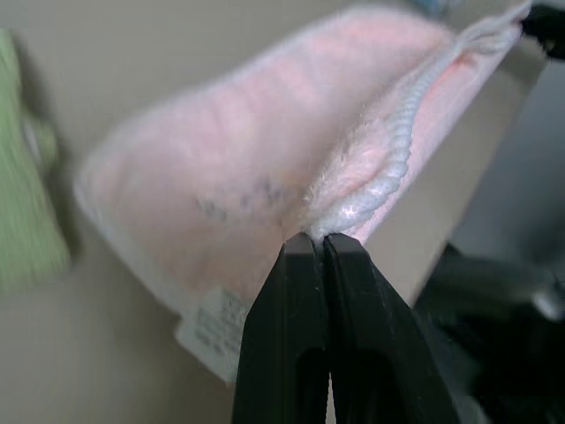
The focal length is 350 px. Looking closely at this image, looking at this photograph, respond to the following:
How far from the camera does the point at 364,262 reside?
7.5 centimetres

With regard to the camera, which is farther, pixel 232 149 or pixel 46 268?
pixel 232 149

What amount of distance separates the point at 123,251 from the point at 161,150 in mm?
70

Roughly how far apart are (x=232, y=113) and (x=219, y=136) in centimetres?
2.3

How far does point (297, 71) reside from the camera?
10.81 inches

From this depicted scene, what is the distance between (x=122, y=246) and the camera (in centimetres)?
17.3

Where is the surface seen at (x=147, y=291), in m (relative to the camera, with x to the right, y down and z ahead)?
(-0.063, 0.037, 0.164)

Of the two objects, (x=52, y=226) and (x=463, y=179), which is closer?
(x=52, y=226)

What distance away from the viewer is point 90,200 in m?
0.182

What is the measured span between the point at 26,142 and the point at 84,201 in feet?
0.123

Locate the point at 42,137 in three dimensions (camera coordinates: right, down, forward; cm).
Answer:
(-12.4, -4.0, 17.9)

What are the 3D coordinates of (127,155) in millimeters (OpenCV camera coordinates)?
(-91, -34, 205)

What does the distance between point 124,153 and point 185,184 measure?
41 millimetres

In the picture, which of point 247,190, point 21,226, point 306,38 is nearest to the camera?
point 21,226

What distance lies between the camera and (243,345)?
2.46 inches

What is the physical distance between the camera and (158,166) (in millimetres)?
206

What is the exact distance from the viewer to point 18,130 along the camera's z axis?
16.5 cm

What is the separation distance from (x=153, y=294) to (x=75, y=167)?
87mm

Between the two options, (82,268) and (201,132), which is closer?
(82,268)

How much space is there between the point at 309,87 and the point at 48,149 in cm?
17.9

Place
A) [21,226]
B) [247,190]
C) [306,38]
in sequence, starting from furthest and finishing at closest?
[306,38]
[247,190]
[21,226]

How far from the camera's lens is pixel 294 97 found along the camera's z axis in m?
0.259

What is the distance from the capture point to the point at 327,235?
89mm
